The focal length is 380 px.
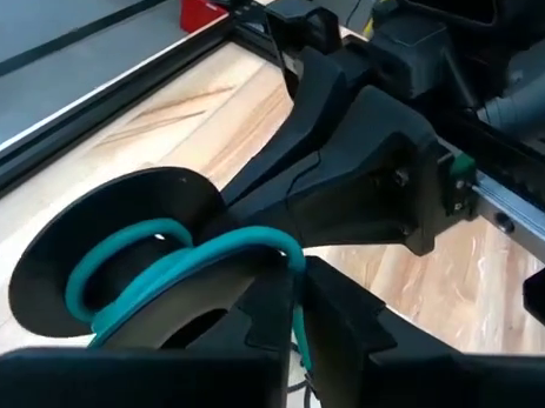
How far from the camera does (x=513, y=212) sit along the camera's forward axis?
0.343 ft

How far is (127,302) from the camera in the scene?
94 millimetres

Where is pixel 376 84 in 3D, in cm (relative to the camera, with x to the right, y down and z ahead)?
(3.5, -4.1, 13.2)

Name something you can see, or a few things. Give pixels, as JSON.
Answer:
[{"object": "teal cord", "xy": [271, 236]}]

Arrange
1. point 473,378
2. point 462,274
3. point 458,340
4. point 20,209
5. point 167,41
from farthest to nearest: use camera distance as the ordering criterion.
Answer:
point 167,41 > point 462,274 > point 458,340 > point 20,209 > point 473,378

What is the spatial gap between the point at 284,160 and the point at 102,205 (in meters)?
0.06

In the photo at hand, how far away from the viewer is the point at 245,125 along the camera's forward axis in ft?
1.30

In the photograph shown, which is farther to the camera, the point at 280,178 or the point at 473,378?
the point at 280,178

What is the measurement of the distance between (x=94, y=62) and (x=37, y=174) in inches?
62.33

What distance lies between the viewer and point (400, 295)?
320 mm

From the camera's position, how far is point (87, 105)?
1.073 ft

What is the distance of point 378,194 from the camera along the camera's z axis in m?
0.12

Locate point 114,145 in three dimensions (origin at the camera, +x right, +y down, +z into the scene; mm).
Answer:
(-141, -52, 332)

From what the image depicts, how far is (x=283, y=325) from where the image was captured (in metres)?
0.07

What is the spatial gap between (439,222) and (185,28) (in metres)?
2.11

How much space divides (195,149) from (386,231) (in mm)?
255

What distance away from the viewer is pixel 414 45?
0.12 metres

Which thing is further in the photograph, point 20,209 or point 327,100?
point 20,209
